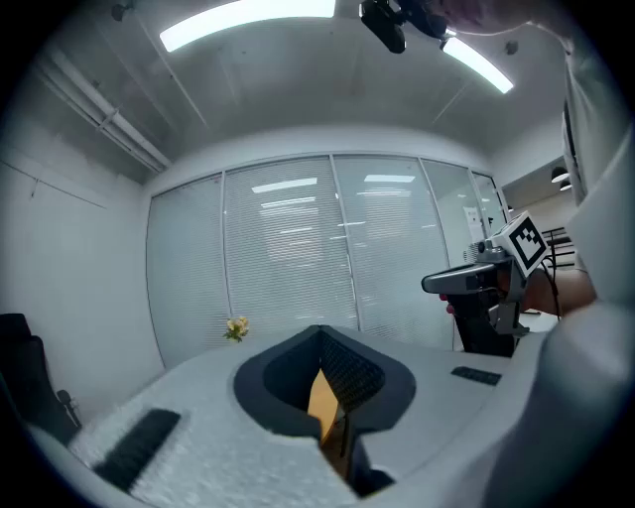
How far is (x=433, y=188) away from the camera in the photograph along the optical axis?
1377mm

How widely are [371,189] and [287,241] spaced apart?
3.104 ft

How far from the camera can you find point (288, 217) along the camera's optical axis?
126.7 cm

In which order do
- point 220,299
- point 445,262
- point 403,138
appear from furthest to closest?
point 403,138
point 445,262
point 220,299

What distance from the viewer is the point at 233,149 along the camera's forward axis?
4.285 feet

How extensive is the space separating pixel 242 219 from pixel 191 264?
0.66 metres

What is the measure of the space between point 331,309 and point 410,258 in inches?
34.03

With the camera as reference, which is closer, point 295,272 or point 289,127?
point 295,272

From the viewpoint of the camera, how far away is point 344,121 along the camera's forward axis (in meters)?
1.41

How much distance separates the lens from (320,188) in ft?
4.32

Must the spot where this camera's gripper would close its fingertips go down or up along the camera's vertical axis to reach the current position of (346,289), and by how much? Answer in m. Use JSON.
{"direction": "down", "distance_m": 0.257}

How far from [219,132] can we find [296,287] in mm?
2027

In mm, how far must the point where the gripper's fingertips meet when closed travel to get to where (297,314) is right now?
1168

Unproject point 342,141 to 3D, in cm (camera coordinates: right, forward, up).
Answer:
(27.7, 137.3, 119.4)

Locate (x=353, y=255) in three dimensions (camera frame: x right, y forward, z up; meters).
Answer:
(0.313, 1.247, -0.027)

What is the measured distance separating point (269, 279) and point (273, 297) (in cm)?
15.2

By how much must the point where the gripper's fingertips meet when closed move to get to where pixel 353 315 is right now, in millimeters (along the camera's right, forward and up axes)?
(304, 1081, -481)

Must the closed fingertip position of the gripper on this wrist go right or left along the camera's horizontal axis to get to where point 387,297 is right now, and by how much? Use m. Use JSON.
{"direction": "right", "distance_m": 0.614}

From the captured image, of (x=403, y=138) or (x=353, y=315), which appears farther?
(x=403, y=138)

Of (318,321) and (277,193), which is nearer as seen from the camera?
(318,321)

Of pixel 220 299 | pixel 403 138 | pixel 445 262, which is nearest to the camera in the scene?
pixel 220 299

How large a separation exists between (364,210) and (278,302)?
1103mm

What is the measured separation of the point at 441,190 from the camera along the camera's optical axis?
4.542ft

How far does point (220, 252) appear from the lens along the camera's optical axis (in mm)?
1193

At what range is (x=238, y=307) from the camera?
1.15 m

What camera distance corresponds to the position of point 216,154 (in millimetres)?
1292

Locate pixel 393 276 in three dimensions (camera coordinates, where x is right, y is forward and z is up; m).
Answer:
(0.684, 1.241, -0.216)
